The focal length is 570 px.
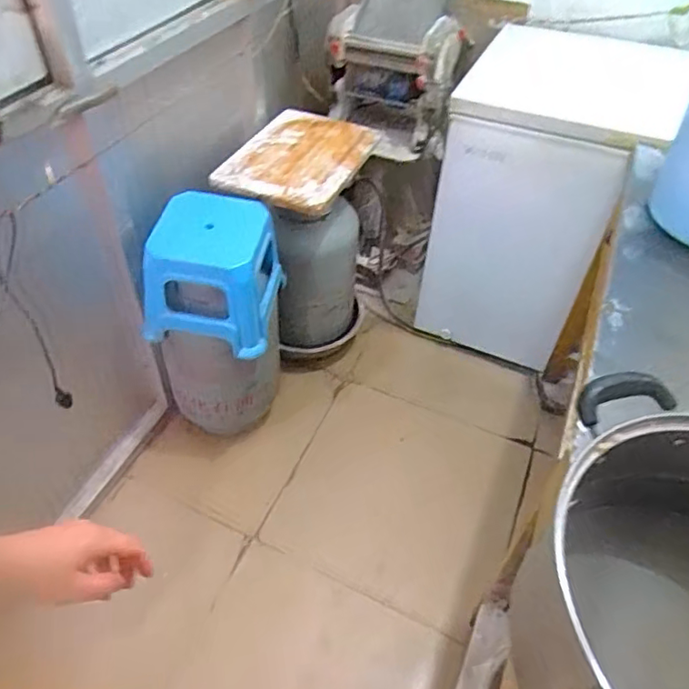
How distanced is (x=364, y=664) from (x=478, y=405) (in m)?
0.856

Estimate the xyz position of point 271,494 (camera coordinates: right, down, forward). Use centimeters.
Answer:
(-21.2, 43.1, 167.0)

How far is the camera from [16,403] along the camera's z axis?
46.33 inches

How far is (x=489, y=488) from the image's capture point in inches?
66.90

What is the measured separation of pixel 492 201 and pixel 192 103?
3.056 ft

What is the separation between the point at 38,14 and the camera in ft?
2.761

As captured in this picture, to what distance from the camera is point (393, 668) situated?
4.383ft

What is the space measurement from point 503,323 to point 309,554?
0.964 metres

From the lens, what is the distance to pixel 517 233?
1.757 m

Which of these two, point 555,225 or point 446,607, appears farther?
point 555,225

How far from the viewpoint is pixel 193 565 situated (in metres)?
1.503

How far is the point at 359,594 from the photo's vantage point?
4.859 feet

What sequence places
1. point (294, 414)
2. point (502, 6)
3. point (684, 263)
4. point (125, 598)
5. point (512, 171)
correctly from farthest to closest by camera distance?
point (502, 6), point (294, 414), point (512, 171), point (125, 598), point (684, 263)

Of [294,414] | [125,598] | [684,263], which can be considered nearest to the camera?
[684,263]

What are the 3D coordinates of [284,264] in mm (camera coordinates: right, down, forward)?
(-176, -232, 1655)

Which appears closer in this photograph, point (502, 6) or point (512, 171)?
point (512, 171)

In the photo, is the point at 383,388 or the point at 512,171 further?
the point at 383,388

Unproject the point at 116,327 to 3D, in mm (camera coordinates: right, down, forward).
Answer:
(-552, -41, 1363)

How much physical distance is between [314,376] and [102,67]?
3.658 feet

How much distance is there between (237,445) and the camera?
178.0 cm

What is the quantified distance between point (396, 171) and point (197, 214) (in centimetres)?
91.8

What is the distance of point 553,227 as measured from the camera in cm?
169.1

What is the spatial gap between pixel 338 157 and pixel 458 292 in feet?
2.246
